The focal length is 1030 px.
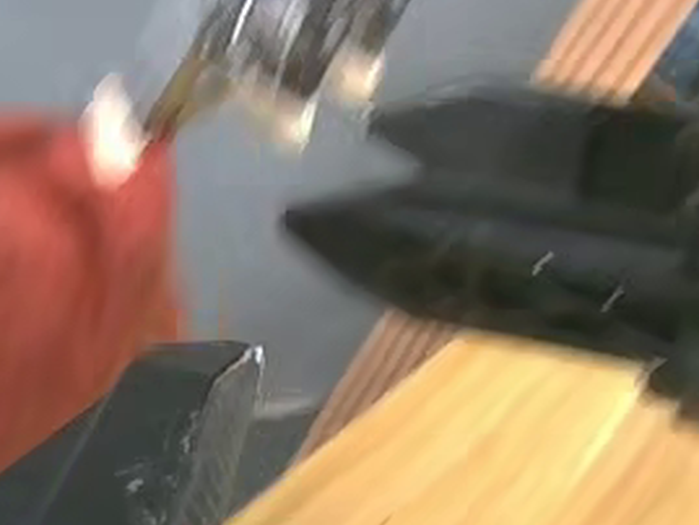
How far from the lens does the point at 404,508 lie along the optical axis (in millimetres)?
449

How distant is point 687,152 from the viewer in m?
0.18

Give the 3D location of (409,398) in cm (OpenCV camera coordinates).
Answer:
(2.9, 6.8, 50.7)

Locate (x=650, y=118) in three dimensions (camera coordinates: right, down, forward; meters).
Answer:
(0.056, -0.027, 0.190)

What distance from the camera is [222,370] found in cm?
8.4

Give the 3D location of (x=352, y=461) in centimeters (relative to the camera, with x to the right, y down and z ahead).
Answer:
(0.1, 9.1, 46.7)

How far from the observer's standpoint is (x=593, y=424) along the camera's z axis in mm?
523

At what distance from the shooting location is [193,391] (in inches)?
3.17

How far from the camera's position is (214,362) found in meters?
0.09

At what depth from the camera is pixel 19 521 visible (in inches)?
2.64

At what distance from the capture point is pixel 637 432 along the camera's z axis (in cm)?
52.9

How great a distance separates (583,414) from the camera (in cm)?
52.9
